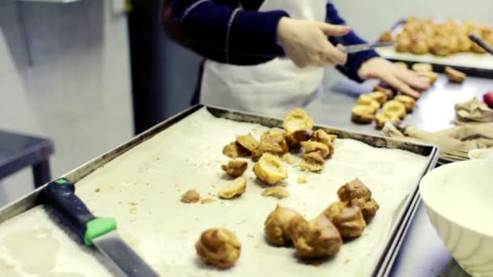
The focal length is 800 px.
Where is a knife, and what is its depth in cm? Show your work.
Pixel: (366, 47)
Endpoints: (342, 49), (395, 43)
Apparent span = sqrt((395 - 342)^2 + (49 - 43)^2) = 53 px
Actual span: about 10.3 cm
Depth = focal length * actual span / apparent span = 800 * 10.3 / 53 = 155.5 cm
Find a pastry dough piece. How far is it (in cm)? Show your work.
Pixel: (316, 238)
Endpoints: (293, 235), (341, 240)
Apparent span = sqrt((341 - 293)^2 + (240 - 235)^2) = 48 px
Actual span: about 6.3 cm
Depth = focal length * actual span / apparent span = 800 * 6.3 / 48 = 105.0 cm
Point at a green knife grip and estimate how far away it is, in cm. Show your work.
Pixel: (75, 211)
Endpoints: (48, 184), (100, 235)
Apparent span = sqrt((100 - 48)^2 + (235 - 184)^2) = 73 px
Actual span: about 10.0 cm
Depth = focal length * actual span / apparent span = 800 * 10.0 / 73 = 109.6 cm
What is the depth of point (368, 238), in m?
1.094
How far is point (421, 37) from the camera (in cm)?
202.1
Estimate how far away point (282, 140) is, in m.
1.320
